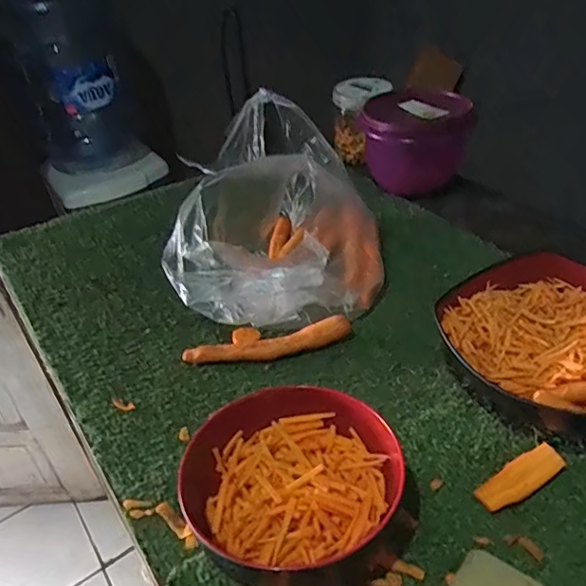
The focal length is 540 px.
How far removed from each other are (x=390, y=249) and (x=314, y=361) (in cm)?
22.0

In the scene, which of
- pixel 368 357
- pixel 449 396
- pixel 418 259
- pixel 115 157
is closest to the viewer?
pixel 449 396

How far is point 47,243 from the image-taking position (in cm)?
70.8

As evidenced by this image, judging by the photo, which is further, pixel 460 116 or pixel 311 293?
pixel 460 116

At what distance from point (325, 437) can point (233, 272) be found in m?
0.173

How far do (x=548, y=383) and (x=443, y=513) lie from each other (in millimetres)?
122

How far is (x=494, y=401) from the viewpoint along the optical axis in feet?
1.508

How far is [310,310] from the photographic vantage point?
536 millimetres

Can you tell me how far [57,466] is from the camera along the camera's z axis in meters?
1.525

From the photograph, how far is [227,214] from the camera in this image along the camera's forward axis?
0.572m

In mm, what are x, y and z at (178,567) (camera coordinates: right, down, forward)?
(-76, 182, 359)

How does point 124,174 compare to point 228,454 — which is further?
point 124,174

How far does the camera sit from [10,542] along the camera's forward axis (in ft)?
5.085

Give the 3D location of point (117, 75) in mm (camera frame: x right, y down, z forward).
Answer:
(-410, -507, 1257)

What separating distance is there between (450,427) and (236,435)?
17.5 centimetres

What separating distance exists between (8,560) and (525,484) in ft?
5.201

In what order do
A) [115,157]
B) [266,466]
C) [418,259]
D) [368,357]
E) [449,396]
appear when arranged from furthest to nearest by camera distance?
[115,157] → [418,259] → [368,357] → [449,396] → [266,466]

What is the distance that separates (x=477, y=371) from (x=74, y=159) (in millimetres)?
1346

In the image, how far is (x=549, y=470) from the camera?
39.3 cm

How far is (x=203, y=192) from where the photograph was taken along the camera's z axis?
0.539m

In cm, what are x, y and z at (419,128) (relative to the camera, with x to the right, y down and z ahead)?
(15.5, -20.2, 66.2)

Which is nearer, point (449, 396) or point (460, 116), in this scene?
point (449, 396)

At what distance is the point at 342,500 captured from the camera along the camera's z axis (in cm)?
35.1
